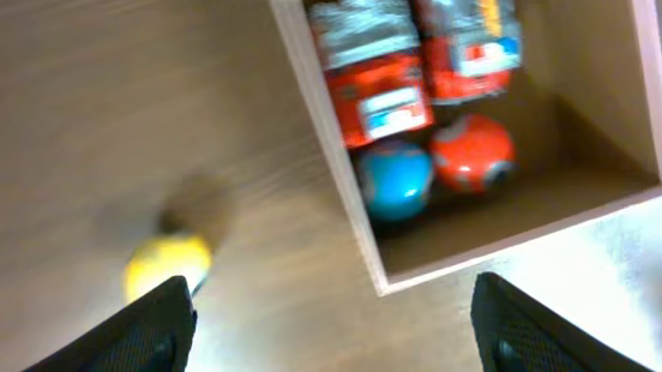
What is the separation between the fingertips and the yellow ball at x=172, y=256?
22 cm away.
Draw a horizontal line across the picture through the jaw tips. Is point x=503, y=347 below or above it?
Point x=503, y=347 appears below the jaw tips in the picture.
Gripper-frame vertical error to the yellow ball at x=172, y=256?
Move 11 cm down.
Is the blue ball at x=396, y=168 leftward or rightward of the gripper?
Right for the blue ball at x=396, y=168.
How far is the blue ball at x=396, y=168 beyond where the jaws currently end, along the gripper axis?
Something like 17 cm.
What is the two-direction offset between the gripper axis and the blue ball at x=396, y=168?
Move 4 cm right and 5 cm down.
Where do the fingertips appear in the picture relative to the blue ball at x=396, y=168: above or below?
The fingertips appear below the blue ball at x=396, y=168 in the picture.
